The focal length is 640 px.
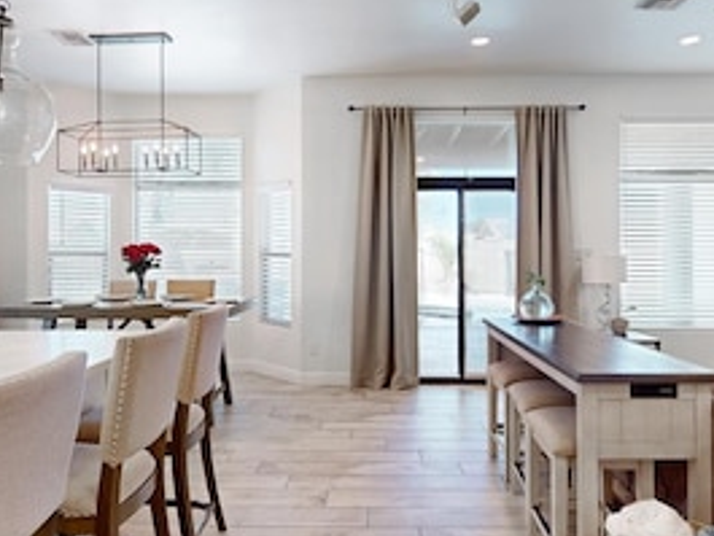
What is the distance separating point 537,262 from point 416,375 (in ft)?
4.75

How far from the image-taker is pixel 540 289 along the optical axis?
3731 mm

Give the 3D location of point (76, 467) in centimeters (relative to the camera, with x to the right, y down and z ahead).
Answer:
(-84, 60, 197)

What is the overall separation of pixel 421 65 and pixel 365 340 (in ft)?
7.95

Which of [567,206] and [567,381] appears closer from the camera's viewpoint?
[567,381]

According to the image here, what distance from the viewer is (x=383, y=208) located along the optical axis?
18.5 feet

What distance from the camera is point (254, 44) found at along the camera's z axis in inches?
189

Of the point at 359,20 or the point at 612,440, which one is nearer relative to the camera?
the point at 612,440

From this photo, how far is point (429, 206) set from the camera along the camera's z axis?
5.87m

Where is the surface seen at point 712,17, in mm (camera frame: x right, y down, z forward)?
(2384, -1683, 4155)

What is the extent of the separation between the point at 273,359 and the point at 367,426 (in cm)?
195

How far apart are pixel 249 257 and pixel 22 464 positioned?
531cm

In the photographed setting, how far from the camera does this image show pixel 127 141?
5.45m

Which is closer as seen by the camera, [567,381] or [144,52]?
[567,381]

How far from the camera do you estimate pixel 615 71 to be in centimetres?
548

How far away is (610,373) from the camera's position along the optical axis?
2.11 meters

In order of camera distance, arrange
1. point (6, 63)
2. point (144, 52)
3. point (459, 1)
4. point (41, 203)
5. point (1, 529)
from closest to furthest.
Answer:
point (1, 529) → point (6, 63) → point (459, 1) → point (144, 52) → point (41, 203)

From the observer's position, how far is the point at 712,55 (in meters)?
4.97

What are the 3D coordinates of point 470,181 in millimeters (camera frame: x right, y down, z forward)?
(1048, -804, 5818)

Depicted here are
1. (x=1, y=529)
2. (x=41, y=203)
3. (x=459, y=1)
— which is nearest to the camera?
(x=1, y=529)

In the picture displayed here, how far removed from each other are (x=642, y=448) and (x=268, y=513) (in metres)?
1.73

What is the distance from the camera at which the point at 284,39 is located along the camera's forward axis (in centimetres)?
467

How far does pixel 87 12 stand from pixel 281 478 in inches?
124
